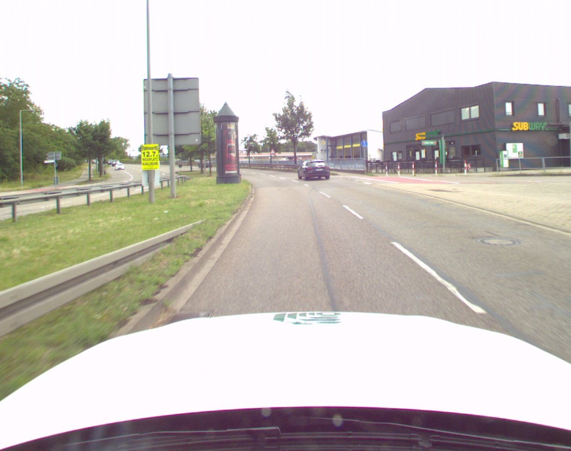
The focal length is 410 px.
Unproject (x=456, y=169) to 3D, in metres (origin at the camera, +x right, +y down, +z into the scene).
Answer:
(15.18, -4.89, 35.76)

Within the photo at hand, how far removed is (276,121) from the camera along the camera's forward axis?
160 ft

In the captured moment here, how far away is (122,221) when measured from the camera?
11.4 metres

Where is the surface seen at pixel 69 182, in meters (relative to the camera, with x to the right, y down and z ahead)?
(-30.80, -6.28, 60.23)

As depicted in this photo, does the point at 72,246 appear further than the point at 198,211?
No

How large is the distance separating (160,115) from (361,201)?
32.5 ft

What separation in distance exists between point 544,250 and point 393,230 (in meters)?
2.87

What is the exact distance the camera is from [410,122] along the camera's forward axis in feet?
143

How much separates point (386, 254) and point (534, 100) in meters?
34.8

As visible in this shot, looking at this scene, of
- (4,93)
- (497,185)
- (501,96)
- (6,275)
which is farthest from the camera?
(4,93)

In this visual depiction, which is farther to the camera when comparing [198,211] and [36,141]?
[36,141]

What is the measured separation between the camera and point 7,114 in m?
54.8

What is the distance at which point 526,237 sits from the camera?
24.3ft

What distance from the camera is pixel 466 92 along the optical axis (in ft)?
115

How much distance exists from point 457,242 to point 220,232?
4.52 meters

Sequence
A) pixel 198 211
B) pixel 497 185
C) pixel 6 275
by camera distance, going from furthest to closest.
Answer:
pixel 497 185 → pixel 198 211 → pixel 6 275

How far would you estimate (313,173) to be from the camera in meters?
27.8

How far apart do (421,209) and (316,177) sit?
647 inches

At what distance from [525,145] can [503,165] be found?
3397mm

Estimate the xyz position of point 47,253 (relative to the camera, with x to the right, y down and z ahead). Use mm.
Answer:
(-4027, 432, 7394)

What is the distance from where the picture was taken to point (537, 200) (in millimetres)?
12770

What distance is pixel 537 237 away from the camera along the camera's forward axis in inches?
289

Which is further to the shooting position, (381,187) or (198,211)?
(381,187)
